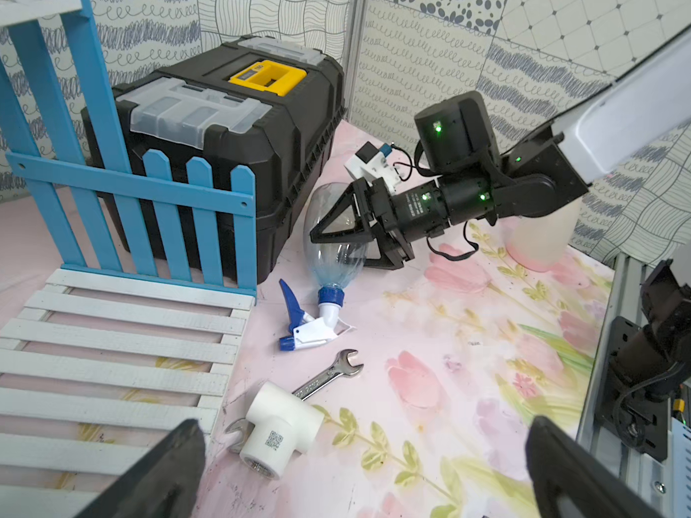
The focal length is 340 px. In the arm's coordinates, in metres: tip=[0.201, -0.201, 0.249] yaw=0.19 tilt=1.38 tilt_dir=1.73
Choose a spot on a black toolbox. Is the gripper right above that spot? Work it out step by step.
Black toolbox: at (247, 103)
Going straight down, the gripper lands: below the image
Error right in the image ≈ -0.126 m
Error up in the image ≈ 0.341 m
Image right, in the arm's axes = (cos(yaw), sin(yaw)) = (cos(0.19), sin(0.19)) = (0.982, 0.189)
Image up, in the arm's axes = (-sin(yaw), cos(yaw)) = (-0.189, 0.982)
Move = error right * image right + error up * image up = -0.126 * (0.982, 0.189) + 0.341 * (-0.189, 0.982) = (-0.188, 0.311) m
Target = tip + move = (0.201, -0.201) + (-0.188, 0.311) = (0.013, 0.110) m
Distance to move = sqrt((-0.188)^2 + 0.311^2) = 0.363 m
Lined up (within 0.02 m)? 0.363 >= 0.02, so no
